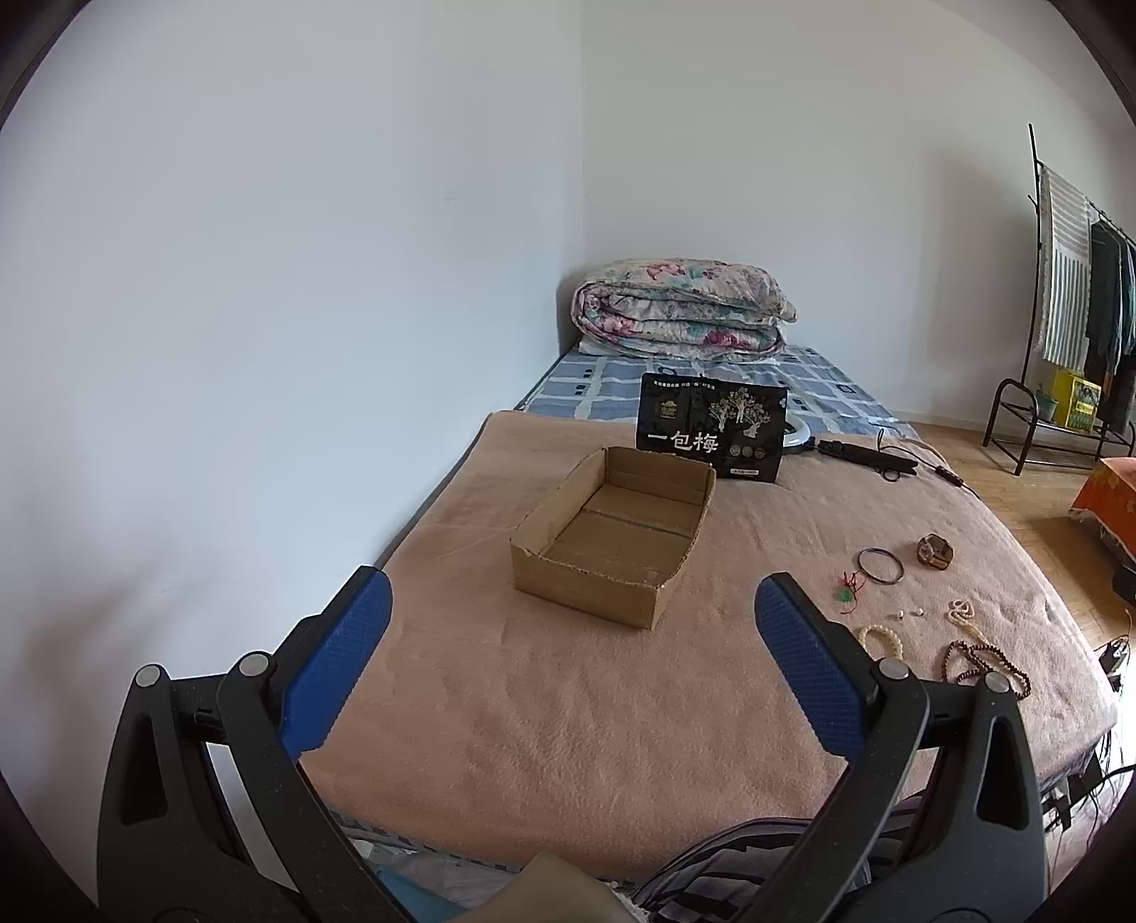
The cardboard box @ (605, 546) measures 18.6 centimetres across.
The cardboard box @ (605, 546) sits 51.4 centimetres from the camera.
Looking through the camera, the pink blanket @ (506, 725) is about 30.5 centimetres away.
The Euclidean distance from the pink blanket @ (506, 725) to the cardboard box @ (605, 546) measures 25.5 centimetres.
